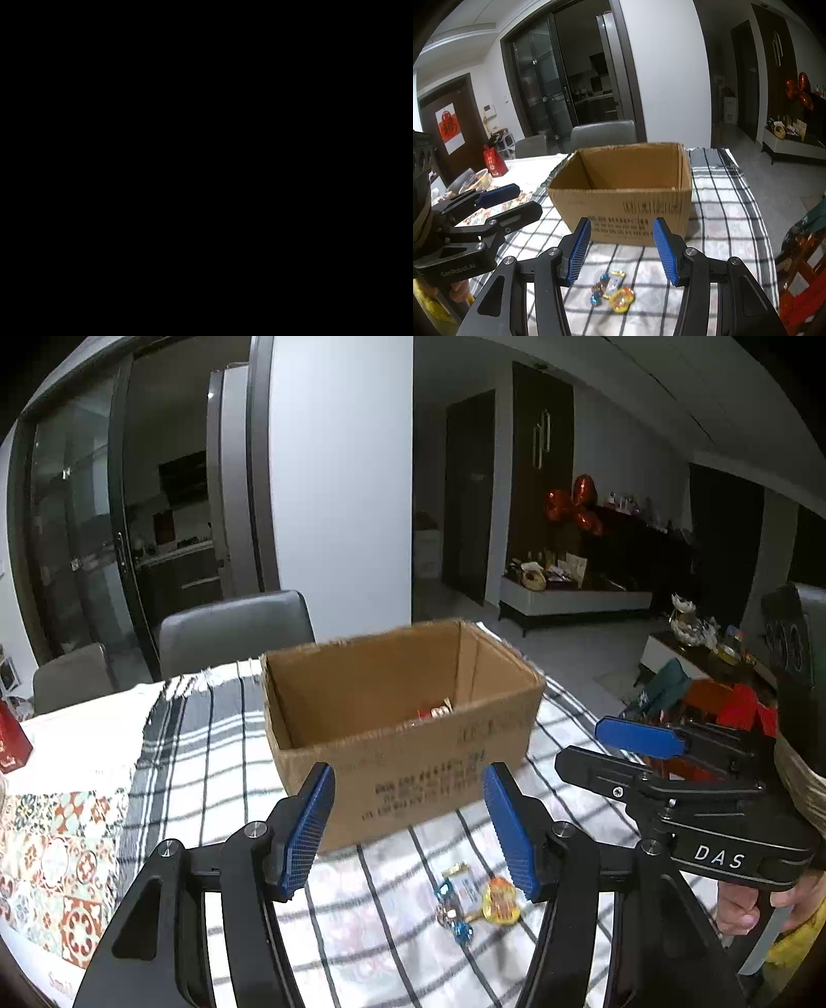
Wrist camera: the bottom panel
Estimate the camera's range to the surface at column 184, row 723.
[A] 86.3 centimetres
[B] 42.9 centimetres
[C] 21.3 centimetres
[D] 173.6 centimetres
[B] 42.9 centimetres
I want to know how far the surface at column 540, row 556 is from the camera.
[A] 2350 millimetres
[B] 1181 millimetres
[A] 2350 millimetres
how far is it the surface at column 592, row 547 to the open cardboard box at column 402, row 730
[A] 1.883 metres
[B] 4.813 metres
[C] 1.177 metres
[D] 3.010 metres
[D] 3.010 metres
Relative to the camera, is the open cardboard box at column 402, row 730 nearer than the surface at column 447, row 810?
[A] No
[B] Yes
[B] Yes
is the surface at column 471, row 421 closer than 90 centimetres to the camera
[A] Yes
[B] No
[B] No
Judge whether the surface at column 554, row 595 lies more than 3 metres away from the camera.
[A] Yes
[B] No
[B] No
